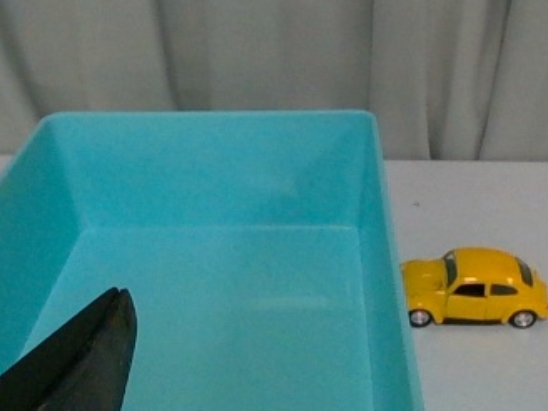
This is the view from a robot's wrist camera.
(1) Does the point at (341, 174) appear closer to the camera than the toy at (478, 288) in this picture? True or false?
Solution: False.
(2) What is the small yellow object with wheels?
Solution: A toy car
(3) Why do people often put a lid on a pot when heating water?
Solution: A lid keeps the heat in, so the water boils sooner.
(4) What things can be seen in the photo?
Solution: Bin, toy car, curtain, table, gripper finger
(5) i need the depth for the point at (40, 259)
Solution: 47 centimeters.
(6) How much extra distance from the camera does the point at (96, 55) have compared with the point at (380, 216)?
Solution: 16 centimeters.
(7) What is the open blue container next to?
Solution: It is next to a yellow toy car.
